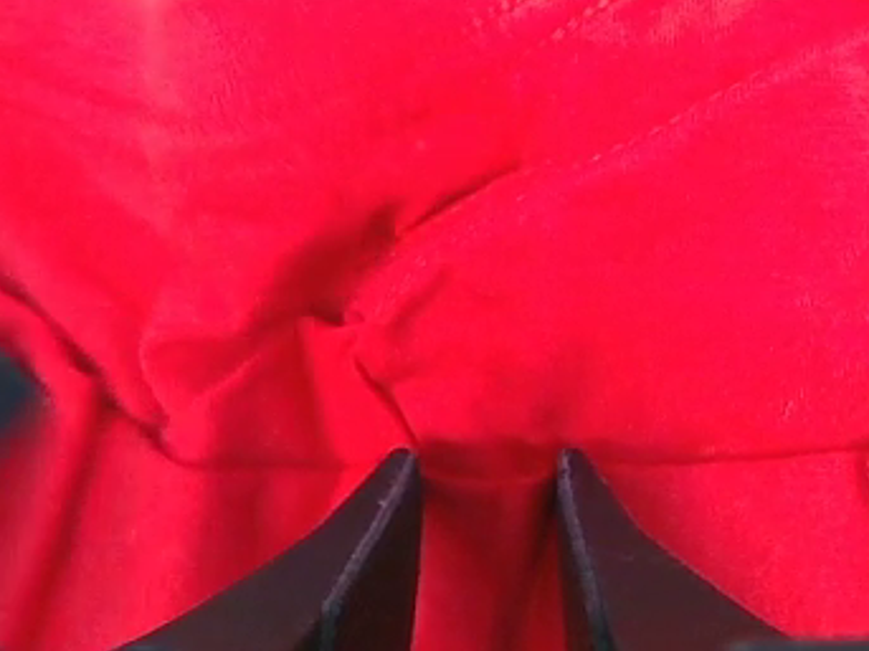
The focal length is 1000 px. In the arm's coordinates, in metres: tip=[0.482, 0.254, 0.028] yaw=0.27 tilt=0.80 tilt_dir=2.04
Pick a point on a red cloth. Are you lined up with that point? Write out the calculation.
Red cloth: at (654, 148)
Spot straight below the gripper: (483, 473)
Error right in the image: about 0.025 m
Error up in the image: about 0.047 m
Image right, in the arm's axes = (cos(yaw), sin(yaw)) = (cos(0.27), sin(0.27)) = (0.964, 0.267)
Image up, in the arm's axes = (-sin(yaw), cos(yaw)) = (-0.267, 0.964)
Move = error right * image right + error up * image up = 0.025 * (0.964, 0.267) + 0.047 * (-0.267, 0.964) = (0.012, 0.052) m
Target = tip + move = (0.482, 0.254) + (0.012, 0.052) = (0.494, 0.306) m
Length of the move = sqrt(0.012^2 + 0.052^2) = 0.053 m
Lined up (within 0.02 m)? 0.053 >= 0.02, so no
